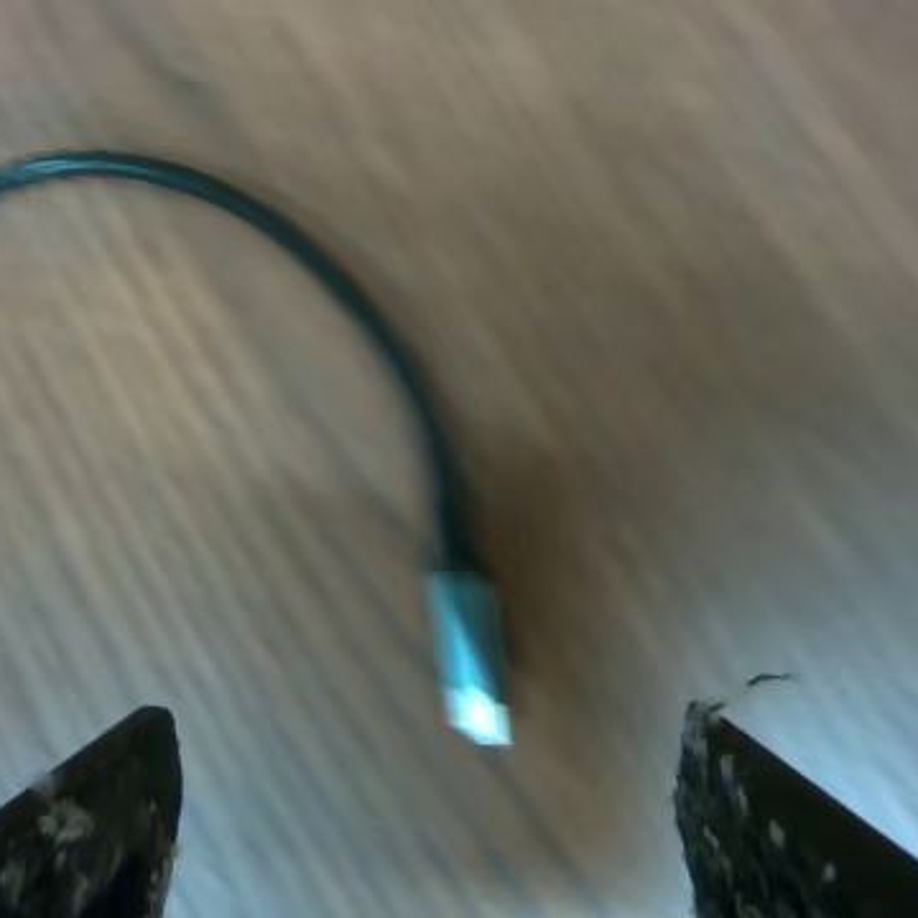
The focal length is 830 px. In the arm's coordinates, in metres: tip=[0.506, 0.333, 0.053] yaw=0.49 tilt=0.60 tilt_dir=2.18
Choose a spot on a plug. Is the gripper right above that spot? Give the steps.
Plug: pixel (465, 608)
Spot straight below the gripper: (451, 695)
Error right in the picture: about 0.002 m
Error up in the picture: about 0.015 m
Picture right, in the arm's axes = (cos(yaw), sin(yaw)) = (cos(0.49), sin(0.49)) = (0.882, 0.471)
Picture up, in the arm's axes = (-sin(yaw), cos(yaw)) = (-0.471, 0.882)
Move = error right * picture right + error up * picture up = 0.002 * (0.882, 0.471) + 0.015 * (-0.471, 0.882) = (-0.005, 0.014) m
Goal = tip + move = (0.506, 0.333) + (-0.005, 0.014) = (0.501, 0.347) m
Distance to move = sqrt((-0.005)^2 + 0.014^2) = 0.015 m
Lined up (within 0.02 m)? 0.015 < 0.02, so yes
